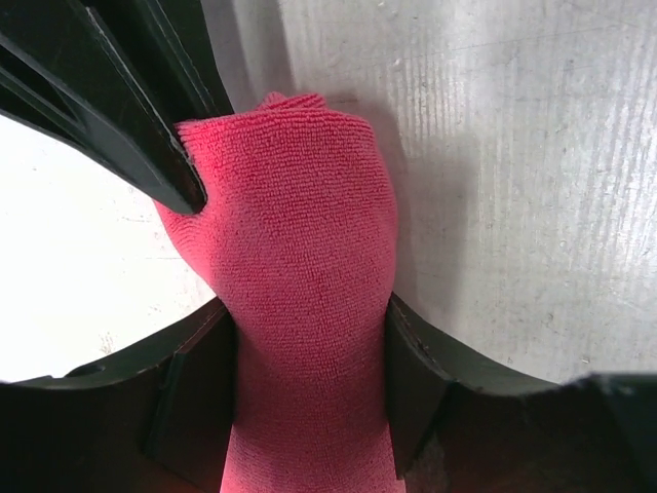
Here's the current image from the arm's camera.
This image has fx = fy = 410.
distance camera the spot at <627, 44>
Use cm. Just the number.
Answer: 10.9
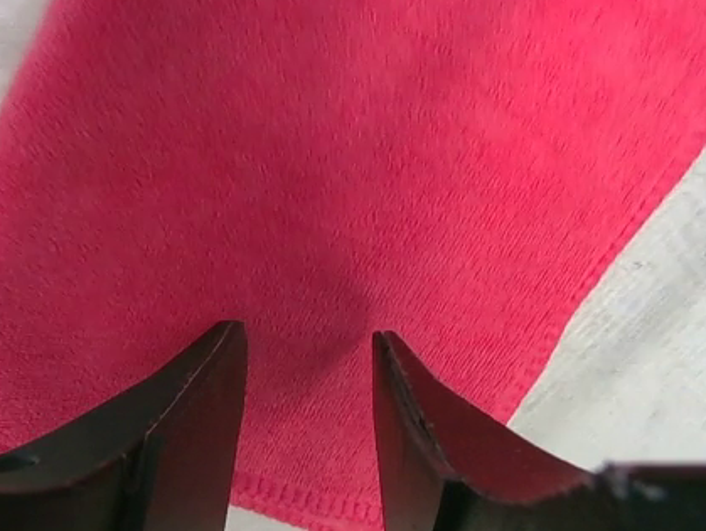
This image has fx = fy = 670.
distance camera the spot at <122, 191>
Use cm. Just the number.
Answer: 13.3
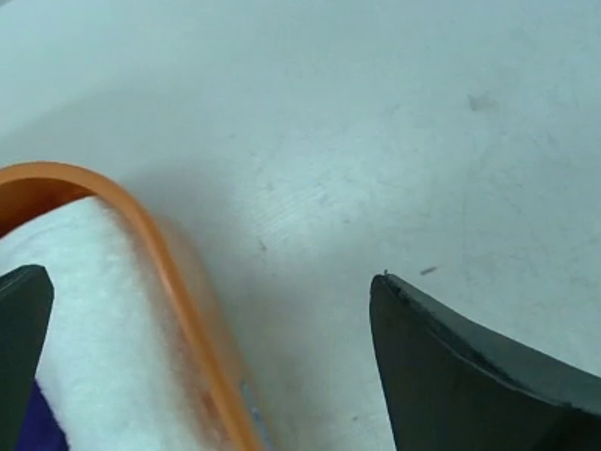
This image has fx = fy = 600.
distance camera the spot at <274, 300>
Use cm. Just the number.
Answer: 46.3
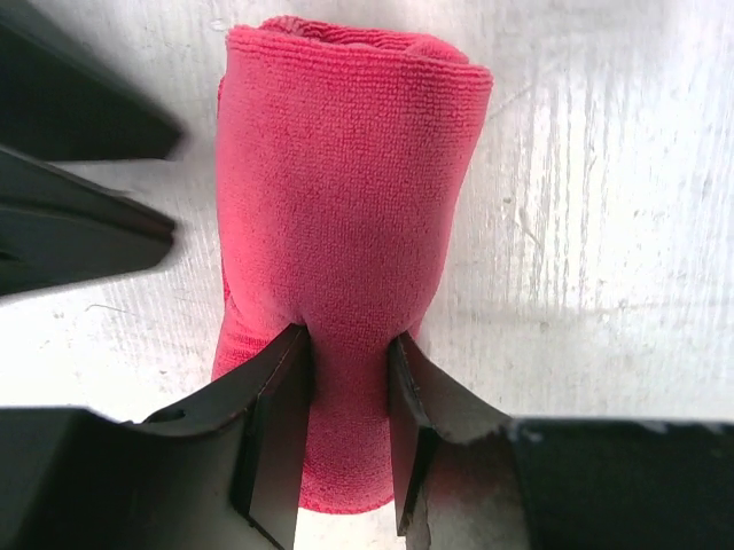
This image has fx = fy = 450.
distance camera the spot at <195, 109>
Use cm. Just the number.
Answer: 15.8
